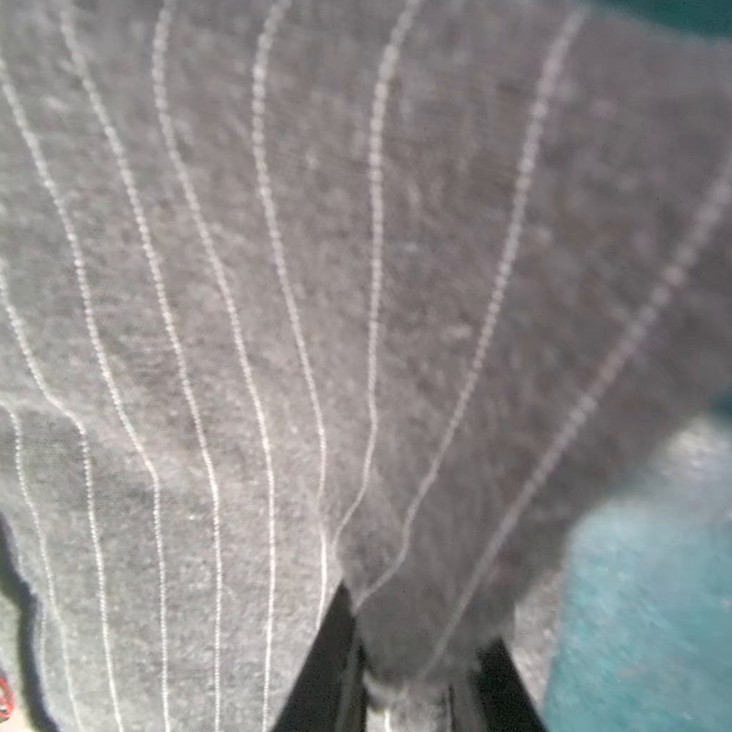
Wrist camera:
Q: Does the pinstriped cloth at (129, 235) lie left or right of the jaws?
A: left
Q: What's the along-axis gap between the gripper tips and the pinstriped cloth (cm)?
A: 0.8
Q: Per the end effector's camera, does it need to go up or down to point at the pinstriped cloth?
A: up
